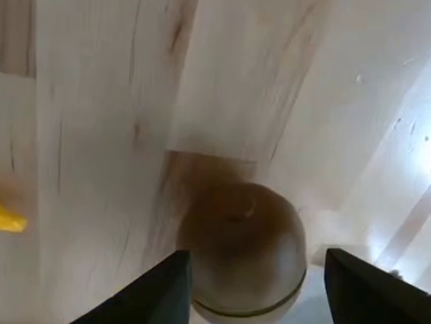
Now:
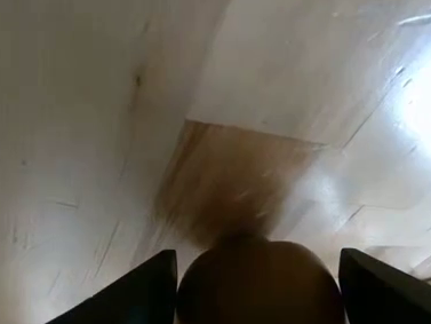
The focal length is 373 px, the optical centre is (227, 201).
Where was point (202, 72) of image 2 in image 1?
[171, 122]
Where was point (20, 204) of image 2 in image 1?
[72, 210]
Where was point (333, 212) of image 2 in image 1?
hidden
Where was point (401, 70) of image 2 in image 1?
[288, 111]
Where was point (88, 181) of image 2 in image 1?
[112, 192]
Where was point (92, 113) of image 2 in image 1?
[113, 149]
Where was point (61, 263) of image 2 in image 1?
[96, 258]
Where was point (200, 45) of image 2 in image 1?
[167, 108]
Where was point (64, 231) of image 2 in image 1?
[98, 231]
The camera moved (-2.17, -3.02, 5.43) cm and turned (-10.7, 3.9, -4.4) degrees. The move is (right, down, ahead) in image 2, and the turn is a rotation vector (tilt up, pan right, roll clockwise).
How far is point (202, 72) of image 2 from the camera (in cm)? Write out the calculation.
Match in image 1: (171, 122)
Lens distortion: small
Corrected for the turn = (171, 122) rotated by (10.7, -3.9, 4.4) degrees = (150, 38)
Parallax in x = 150 - 202 = -52 px
Pixels from centre = 150 - 227 = -77 px
Depth = (focal length · move right - pixels from centre · move ahead) / parallax = (373 · (-2.17) - (-77) · 5.43) / (-52) = (-809.41 - (-418.11)) / (-52) = -391.3 / (-52) = 7.5 cm
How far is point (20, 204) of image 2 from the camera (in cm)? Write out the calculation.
Match in image 1: (72, 210)
Lens distortion: small
Corrected for the turn = (72, 210) rotated by (10.7, -3.9, 4.4) degrees = (41, 125)
Parallax in y = 125 - 204 = -79 px
Pixels from centre = 125 - 201 = -76 px
Depth = (focal length · move down - pixels from centre · move ahead) / parallax = (373 · (-3.02) - (-76) · 5.43) / (-79) = (-1126.46 - (-412.68)) / (-79) = -713.78 / (-79) = 9.0 cm
